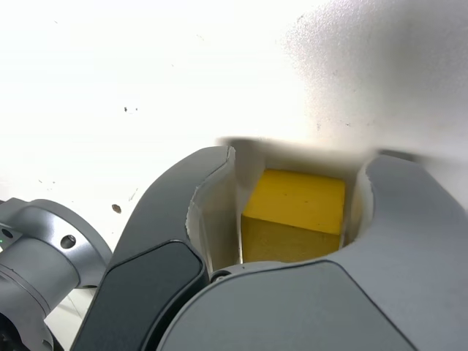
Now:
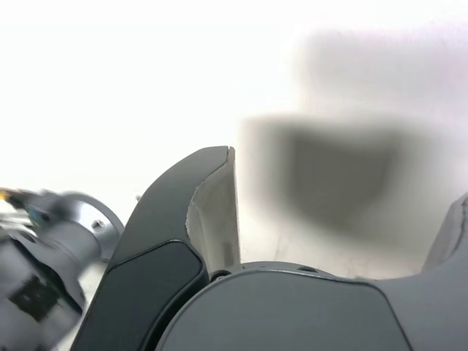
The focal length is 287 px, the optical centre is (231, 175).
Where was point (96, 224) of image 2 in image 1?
[67, 240]
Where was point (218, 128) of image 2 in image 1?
[200, 86]
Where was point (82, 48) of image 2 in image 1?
out of view
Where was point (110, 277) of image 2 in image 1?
on the gripper
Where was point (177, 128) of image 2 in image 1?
[139, 94]
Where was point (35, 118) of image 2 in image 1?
out of view
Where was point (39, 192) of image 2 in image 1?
[5, 200]
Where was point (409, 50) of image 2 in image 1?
out of view
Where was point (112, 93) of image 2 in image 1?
[43, 49]
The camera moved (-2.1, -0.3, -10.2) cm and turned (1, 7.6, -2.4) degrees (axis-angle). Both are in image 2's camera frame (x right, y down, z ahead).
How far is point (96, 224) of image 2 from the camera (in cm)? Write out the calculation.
In image 1: (67, 240)
Lens distortion: small
With the camera's turn undone = (67, 240) rotated by (-1, -7.6, 2.4) degrees = (8, 243)
Disparity in x = 8 - 96 = -88 px
Pixels from centre = 8 - 231 = -223 px
Depth = (focal length · move right - pixels from centre · move ahead) / disparity = (287 · (-2.1) - (-223) · (-10.2)) / (-88) = (-602.7 - 2274.6) / (-88) = -2877.3 / (-88) = 32.7 cm
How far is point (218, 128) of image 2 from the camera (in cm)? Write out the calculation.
In image 1: (200, 86)
Lens distortion: small
With the camera's turn undone = (200, 86) rotated by (-1, -7.6, 2.4) degrees = (165, 87)
Disparity in x = 165 - 218 = -53 px
Pixels from centre = 165 - 231 = -66 px
Depth = (focal length · move right - pixels from centre · move ahead) / disparity = (287 · (-2.1) - (-66) · (-10.2)) / (-53) = (-602.7 - 673.2) / (-53) = -1275.9 / (-53) = 24.1 cm
